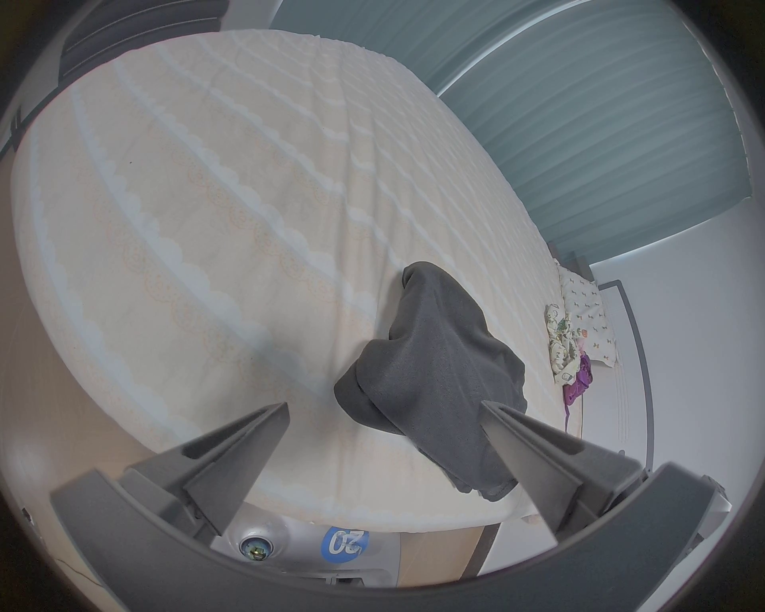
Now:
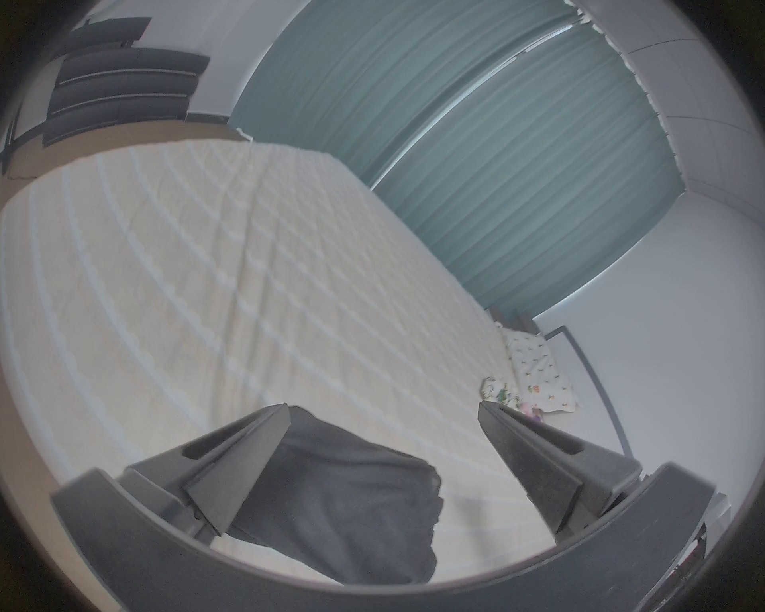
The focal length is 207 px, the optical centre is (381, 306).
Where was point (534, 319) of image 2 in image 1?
[591, 266]
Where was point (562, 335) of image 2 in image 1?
[616, 289]
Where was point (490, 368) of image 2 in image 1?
[551, 298]
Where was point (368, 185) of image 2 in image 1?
[431, 95]
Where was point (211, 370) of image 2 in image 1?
[333, 214]
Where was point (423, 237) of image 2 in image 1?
[489, 156]
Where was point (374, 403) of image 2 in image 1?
[477, 289]
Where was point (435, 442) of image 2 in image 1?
[517, 346]
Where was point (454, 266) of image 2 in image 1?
[519, 192]
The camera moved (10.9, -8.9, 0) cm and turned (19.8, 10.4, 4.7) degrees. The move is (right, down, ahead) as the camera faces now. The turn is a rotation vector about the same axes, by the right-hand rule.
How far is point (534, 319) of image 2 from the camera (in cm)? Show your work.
Match in image 1: (591, 266)
Lens distortion: too large to triangulate
Depth by eye ≈ 163.7 cm
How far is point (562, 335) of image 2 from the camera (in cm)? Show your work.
Match in image 1: (616, 289)
Lens distortion: too large to triangulate
Depth by eye ≈ 127.5 cm
